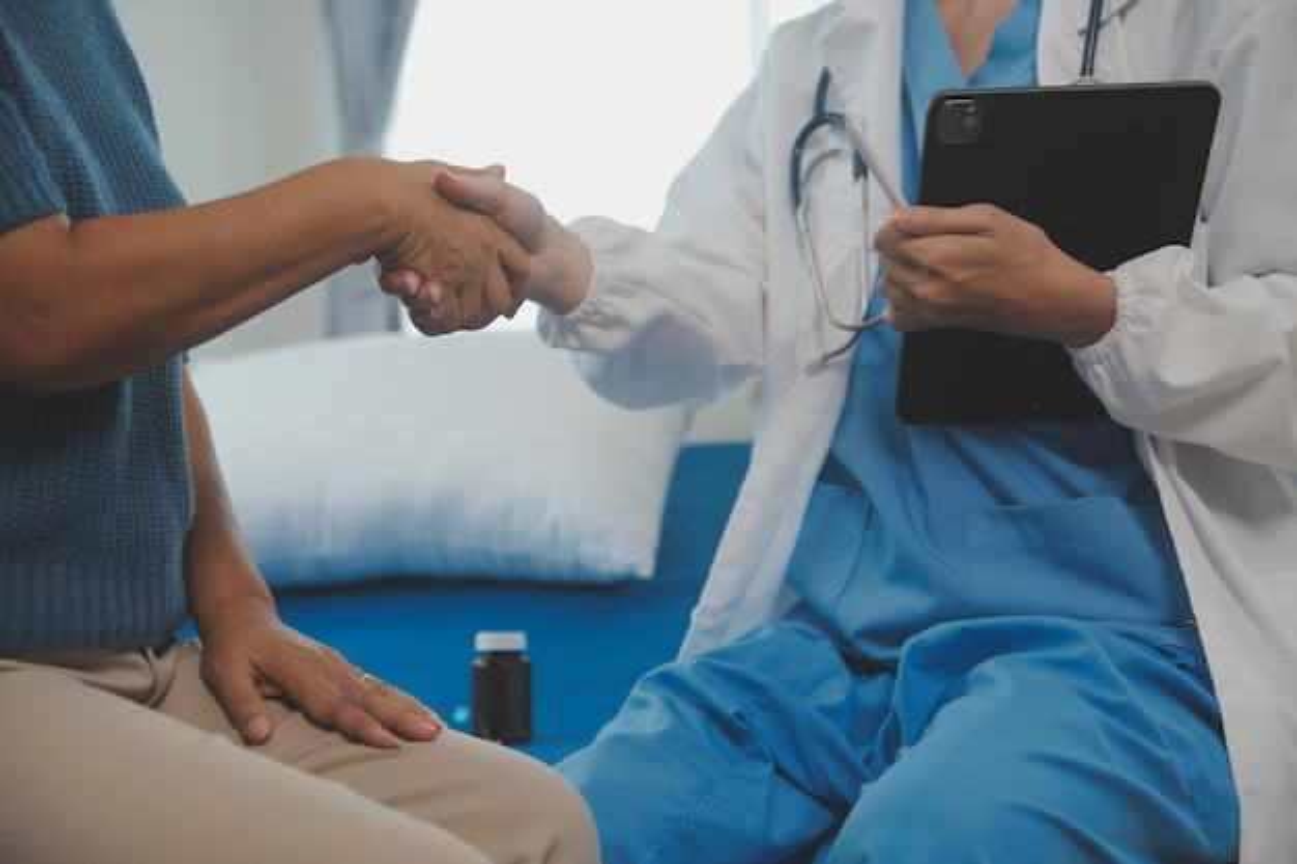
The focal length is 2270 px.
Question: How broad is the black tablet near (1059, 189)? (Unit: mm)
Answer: Around 171mm.

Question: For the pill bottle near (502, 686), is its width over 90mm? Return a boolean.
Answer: False

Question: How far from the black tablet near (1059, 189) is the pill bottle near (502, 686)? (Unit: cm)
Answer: Around 51.6cm.

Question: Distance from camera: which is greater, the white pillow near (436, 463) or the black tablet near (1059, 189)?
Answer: The white pillow.

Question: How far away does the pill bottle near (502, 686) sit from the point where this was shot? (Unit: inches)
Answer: Around 62.1in.

